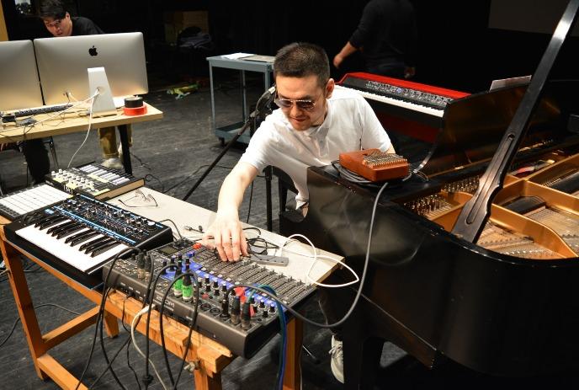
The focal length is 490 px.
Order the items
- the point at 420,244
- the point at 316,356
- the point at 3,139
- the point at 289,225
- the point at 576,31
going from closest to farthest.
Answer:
the point at 420,244, the point at 289,225, the point at 316,356, the point at 3,139, the point at 576,31

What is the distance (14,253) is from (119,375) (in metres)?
0.70

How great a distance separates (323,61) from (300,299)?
37.6 inches

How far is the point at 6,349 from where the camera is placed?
2.33 metres

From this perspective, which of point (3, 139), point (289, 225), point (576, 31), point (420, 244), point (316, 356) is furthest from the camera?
point (576, 31)

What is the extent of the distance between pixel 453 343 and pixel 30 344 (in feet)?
5.76

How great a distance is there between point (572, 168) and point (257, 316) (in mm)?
1640

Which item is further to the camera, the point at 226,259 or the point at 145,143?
the point at 145,143

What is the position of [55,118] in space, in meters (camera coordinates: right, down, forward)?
(-1.46, -0.48, 3.07)

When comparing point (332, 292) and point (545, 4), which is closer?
point (332, 292)

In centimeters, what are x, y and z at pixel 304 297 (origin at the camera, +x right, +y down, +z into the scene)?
(4, 27, 130)

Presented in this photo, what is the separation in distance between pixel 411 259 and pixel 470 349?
27 centimetres

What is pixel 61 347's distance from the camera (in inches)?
92.5

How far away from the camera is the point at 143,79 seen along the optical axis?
11.0 ft

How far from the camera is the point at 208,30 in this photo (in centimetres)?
881

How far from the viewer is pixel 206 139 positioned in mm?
5367

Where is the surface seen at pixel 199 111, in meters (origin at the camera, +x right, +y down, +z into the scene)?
(-1.17, -1.09, 6.44)

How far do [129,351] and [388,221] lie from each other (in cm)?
153

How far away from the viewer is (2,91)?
2.91 meters

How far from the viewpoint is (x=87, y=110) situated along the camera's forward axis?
316 cm

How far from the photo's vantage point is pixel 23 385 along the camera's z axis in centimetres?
212

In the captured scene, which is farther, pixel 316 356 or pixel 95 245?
pixel 316 356

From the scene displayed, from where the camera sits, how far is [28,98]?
3.01 m
